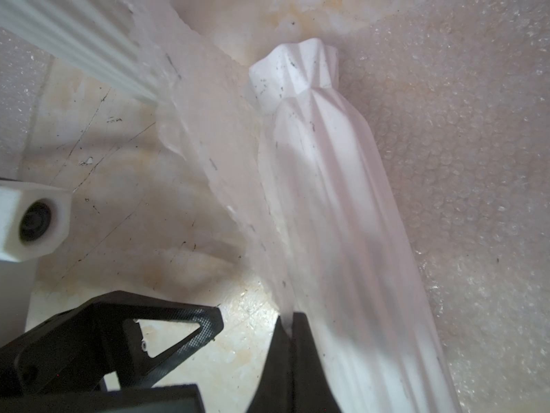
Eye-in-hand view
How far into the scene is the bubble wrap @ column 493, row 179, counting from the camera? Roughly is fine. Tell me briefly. It's about 177 millimetres away.
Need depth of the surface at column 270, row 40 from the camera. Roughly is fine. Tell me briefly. It's roughly 210 millimetres from the lens.
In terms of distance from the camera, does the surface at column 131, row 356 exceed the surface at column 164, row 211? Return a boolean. False
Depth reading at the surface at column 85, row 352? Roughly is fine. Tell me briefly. I'd say 147 millimetres.
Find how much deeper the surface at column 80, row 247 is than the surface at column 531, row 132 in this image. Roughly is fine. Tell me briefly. Estimated 68 millimetres.
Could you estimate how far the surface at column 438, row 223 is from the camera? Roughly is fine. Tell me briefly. That's 184 millimetres.
